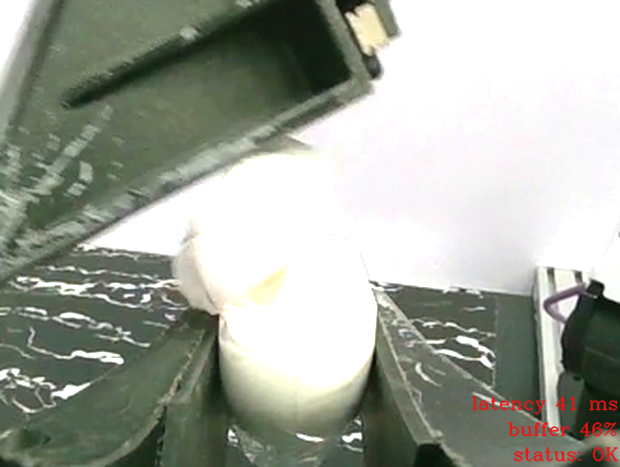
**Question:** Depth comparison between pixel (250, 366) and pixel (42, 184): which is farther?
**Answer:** pixel (42, 184)

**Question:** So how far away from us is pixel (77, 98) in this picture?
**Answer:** approximately 133 mm

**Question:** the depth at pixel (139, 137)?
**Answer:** approximately 138 mm

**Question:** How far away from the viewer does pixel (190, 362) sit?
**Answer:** approximately 103 mm

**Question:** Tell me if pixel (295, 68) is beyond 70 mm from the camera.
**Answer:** yes

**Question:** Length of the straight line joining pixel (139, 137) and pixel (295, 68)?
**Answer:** approximately 35 mm

